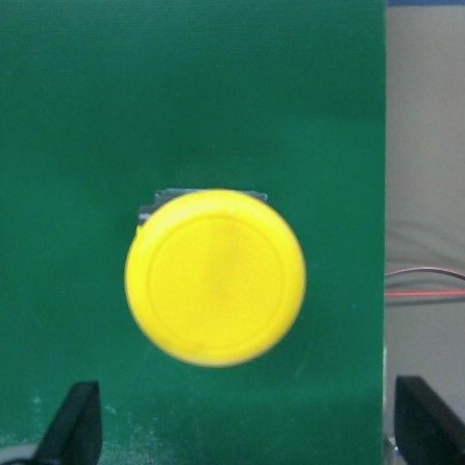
> The yellow button closer than 22 millimetres to the fingertips?
No
